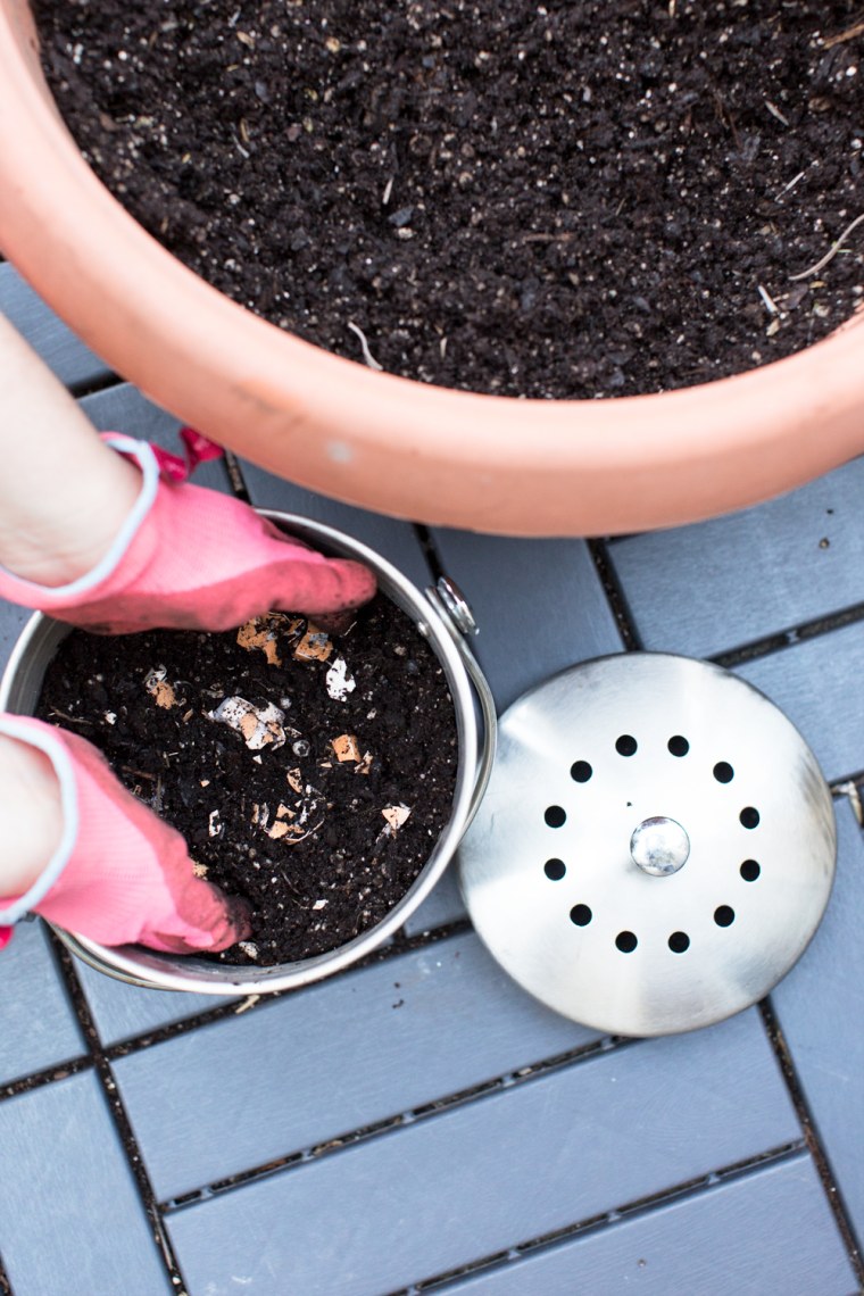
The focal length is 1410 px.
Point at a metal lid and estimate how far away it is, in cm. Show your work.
Location: (648, 845)
Opposite edges: (620, 1032), (679, 658)
Span in pixels = √((679 − 620)² + (1032 − 658)²) = 379 px
Actual span ≈ 18.0 cm
Distance = focal length × actual span / span in pixels = 1410 × 18.0 / 379 = 67.0 cm
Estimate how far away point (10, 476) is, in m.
0.485
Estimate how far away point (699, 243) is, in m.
0.520
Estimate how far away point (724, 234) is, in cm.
52.3
